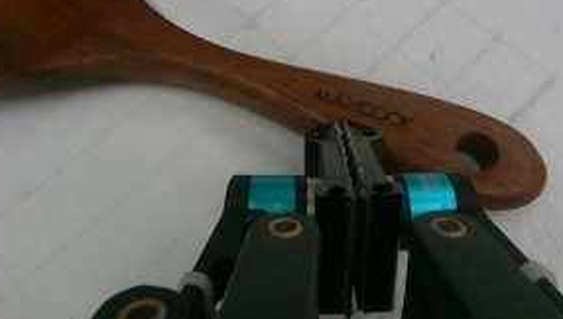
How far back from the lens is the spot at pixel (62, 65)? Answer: I'd say 10.8 centimetres.
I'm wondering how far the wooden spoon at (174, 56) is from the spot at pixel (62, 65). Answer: Best guess: 2.8 centimetres.
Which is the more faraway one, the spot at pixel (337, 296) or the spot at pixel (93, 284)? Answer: The spot at pixel (93, 284) is further away.
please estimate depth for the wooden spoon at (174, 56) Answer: About 10.8 centimetres.
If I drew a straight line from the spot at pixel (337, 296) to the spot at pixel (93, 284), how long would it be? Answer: Roughly 6.6 centimetres in a straight line.
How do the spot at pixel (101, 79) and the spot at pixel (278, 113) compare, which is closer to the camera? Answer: The spot at pixel (278, 113) is nearer the lens.
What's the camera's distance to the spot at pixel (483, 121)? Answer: That's 9.4 centimetres.
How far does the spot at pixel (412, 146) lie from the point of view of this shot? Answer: Somewhere near 9.3 centimetres.
